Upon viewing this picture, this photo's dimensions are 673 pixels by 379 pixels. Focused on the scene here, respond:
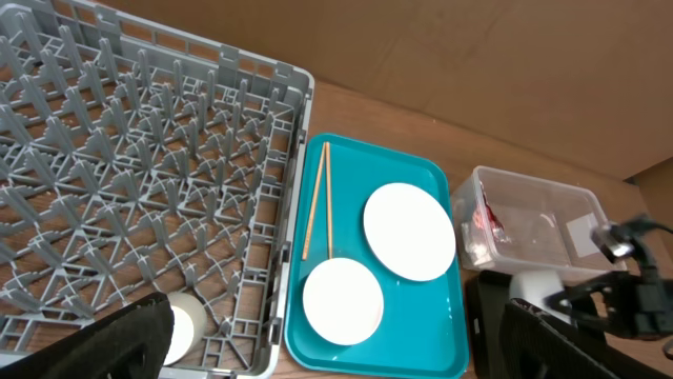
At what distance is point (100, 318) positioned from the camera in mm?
407

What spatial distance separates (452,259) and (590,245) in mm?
337

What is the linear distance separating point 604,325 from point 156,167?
23.91 inches

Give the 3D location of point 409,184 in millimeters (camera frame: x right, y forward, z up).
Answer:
(138, 657, 11)

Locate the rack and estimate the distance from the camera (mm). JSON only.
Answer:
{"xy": [138, 158], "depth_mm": 515}

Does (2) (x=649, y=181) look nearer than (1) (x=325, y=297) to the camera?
No

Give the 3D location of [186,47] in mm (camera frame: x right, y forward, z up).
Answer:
(-249, 560, 235)

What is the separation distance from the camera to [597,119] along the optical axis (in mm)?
780

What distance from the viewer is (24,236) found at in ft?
1.390

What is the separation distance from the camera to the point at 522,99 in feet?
2.448

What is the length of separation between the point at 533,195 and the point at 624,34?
1.073 ft

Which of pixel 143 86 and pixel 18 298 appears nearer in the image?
pixel 18 298

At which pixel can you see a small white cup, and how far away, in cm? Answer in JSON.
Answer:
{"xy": [181, 326], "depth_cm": 34.1}

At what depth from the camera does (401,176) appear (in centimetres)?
69.2

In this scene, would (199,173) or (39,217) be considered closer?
(39,217)

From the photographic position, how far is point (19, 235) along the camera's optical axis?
1.384 ft

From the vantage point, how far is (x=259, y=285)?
48.7cm

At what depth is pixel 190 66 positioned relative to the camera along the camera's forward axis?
590mm

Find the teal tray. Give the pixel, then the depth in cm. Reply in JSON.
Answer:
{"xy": [442, 337], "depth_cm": 55.6}

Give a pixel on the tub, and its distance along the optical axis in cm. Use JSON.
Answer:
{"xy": [526, 215], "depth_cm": 76.4}

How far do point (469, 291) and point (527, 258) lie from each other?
0.618 ft

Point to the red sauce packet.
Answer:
[491, 221]
